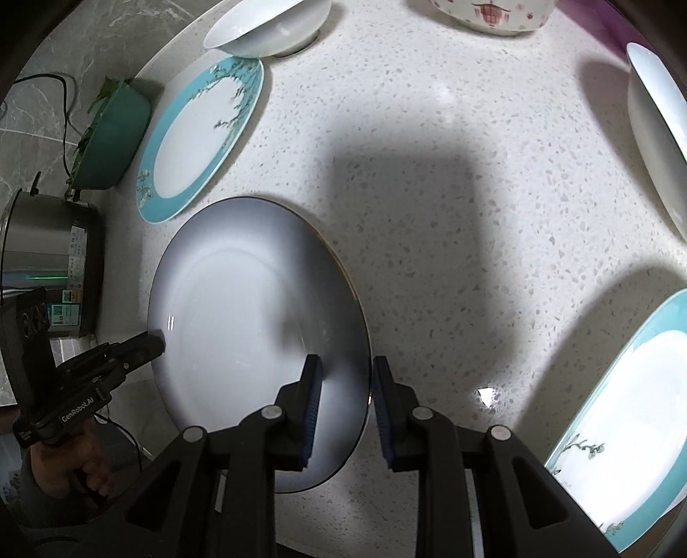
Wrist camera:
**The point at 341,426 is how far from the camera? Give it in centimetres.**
13.0 centimetres

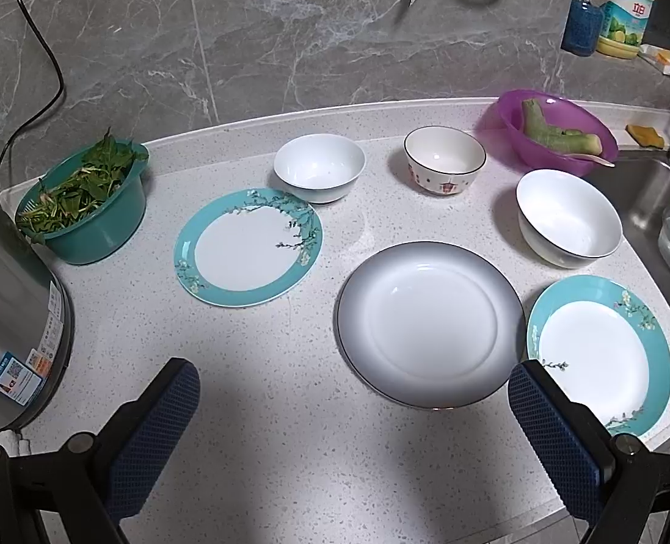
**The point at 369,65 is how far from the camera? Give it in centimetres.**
48.7 centimetres

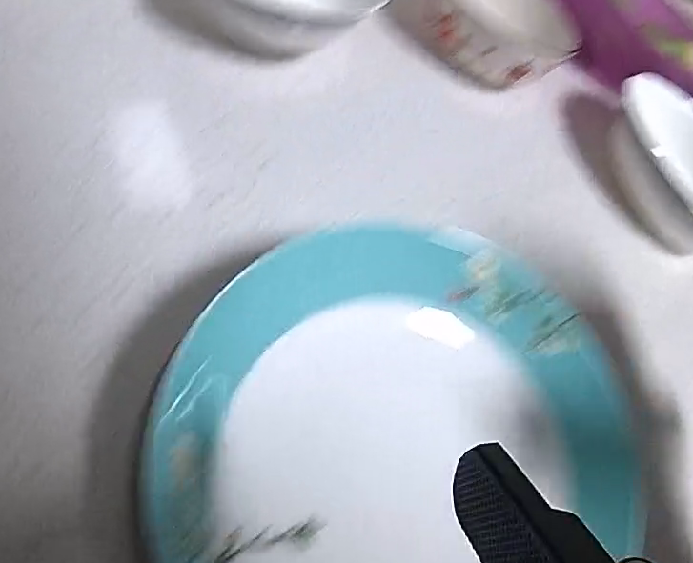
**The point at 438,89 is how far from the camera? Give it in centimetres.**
36.5 centimetres

